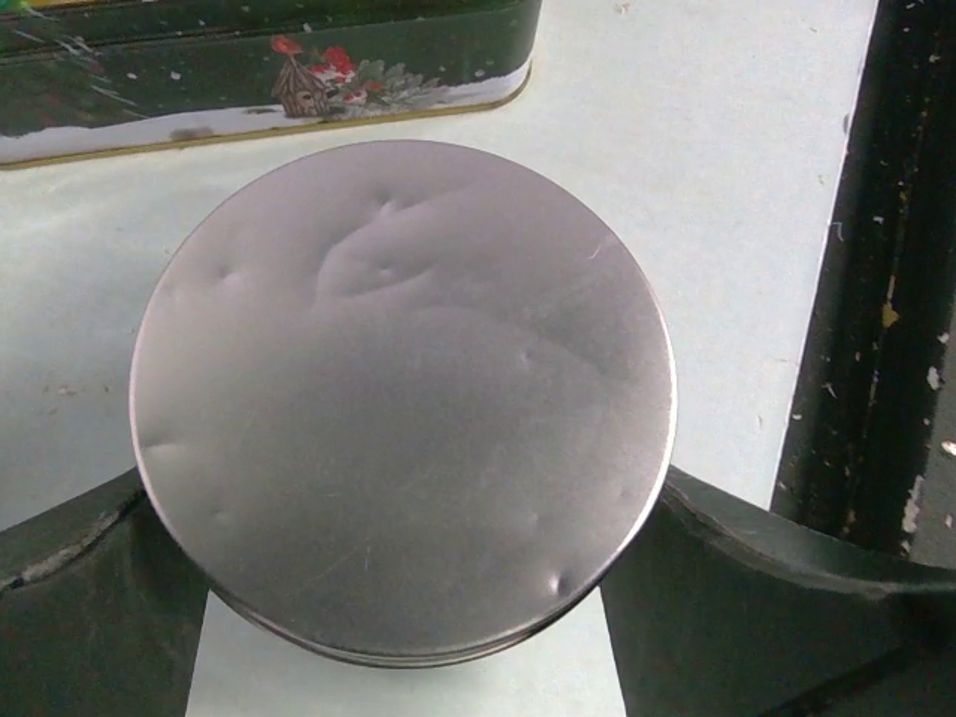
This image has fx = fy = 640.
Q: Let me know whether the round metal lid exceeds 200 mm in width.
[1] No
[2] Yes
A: [1] No
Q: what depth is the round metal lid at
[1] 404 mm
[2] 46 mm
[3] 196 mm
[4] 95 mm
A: [4] 95 mm
